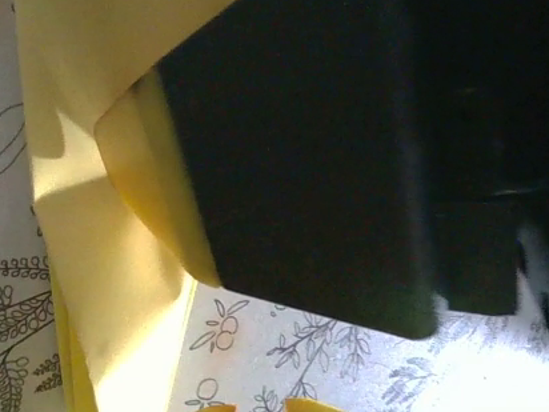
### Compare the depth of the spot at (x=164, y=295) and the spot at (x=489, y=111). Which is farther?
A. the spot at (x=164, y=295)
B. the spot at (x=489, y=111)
A

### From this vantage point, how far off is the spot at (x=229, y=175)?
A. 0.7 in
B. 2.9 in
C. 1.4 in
B

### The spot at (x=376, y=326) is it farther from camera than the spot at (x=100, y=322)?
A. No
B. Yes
A

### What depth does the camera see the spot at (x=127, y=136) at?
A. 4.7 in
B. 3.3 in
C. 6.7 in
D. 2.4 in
B

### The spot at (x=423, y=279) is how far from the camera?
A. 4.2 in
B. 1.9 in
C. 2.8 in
C

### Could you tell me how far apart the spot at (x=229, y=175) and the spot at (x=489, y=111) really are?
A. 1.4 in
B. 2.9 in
A

